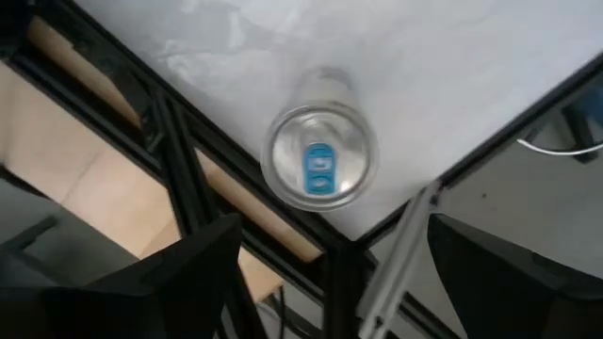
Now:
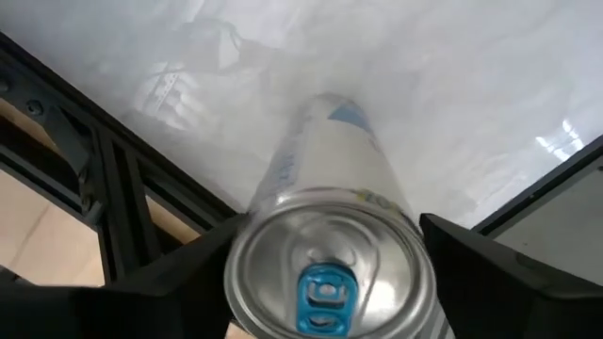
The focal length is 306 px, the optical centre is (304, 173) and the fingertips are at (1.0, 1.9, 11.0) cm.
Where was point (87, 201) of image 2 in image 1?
[150, 133]
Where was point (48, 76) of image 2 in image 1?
[116, 44]
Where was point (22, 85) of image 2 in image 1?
[98, 47]
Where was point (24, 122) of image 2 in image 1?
[90, 78]
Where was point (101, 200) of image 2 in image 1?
[163, 131]
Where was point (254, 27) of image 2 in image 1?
[263, 16]
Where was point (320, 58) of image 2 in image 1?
[317, 43]
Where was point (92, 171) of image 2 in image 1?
[153, 113]
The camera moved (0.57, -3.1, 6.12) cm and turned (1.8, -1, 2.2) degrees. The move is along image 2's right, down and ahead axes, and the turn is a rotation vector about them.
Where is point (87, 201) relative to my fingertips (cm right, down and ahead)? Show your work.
Same point in image 1: (150, 133)
Lens distortion: small
Corrected for the turn = (150, 133) rotated by (-1.8, 1, -2.2) degrees = (156, 149)
Disparity in x = 156 - 87 = 69 px
Pixels from centre = 156 - 304 = -148 px
Depth = (focal length * move right - pixels from centre * move ahead) / disparity = (306 * 0.57 - (-148) * 6.12) / 69 = (174.42 - (-905.76)) / 69 = 1080.18 / 69 = 15.7 cm
Right of the camera ~ -11.3 cm
Down from the camera ~ 1.5 cm
Offset = (right, down, depth) - fingertips = (-11.3, 1.5, 15.7) - (1.0, 1.9, 11.0) = (-12.3, -0.4, 4.7) cm
Between the fingers? no
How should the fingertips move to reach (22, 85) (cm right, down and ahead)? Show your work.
Same point in image 1: (98, 47)
Lens distortion: small
Corrected for the turn = (98, 47) rotated by (-1.8, 1, -2.2) degrees = (104, 67)
Disparity in x = 104 - 22 = 82 px
Pixels from centre = 104 - 304 = -200 px
Depth = (focal length * move right - pixels from centre * move ahead) / disparity = (306 * 0.57 - (-200) * 6.12) / 82 = (174.42 - (-1224)) / 82 = 1398.42 / 82 = 17.1 cm
Right of the camera ~ -16.0 cm
Down from the camera ~ -4.9 cm
Offset = (right, down, depth) - fingertips = (-16.0, -4.9, 17.1) - (1.0, 1.9, 11.0) = (-17.0, -6.8, 6.1) cm
Between the fingers? no
